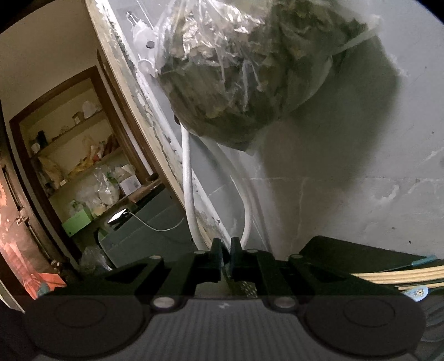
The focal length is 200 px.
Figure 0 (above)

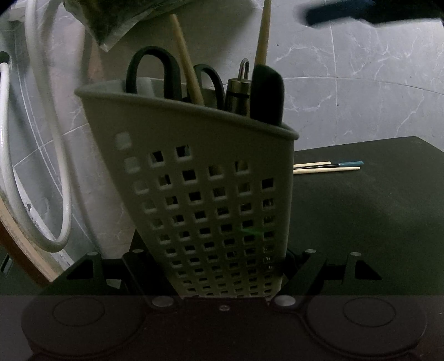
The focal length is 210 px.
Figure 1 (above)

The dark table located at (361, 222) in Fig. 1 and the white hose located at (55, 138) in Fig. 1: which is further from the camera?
The white hose.

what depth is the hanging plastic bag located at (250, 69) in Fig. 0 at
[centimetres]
15.9 cm.

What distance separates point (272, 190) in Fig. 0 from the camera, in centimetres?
46.3 cm.

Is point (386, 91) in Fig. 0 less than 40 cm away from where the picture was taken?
Yep.

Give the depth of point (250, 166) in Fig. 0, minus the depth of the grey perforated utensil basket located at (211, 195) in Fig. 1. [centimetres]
40.3 cm.

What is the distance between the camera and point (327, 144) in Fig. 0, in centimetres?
28.2 cm.

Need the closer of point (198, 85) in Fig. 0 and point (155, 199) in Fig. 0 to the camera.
Point (198, 85) in Fig. 0.

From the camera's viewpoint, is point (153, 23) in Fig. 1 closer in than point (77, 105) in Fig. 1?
Yep.

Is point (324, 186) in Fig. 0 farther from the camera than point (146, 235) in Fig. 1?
Yep.

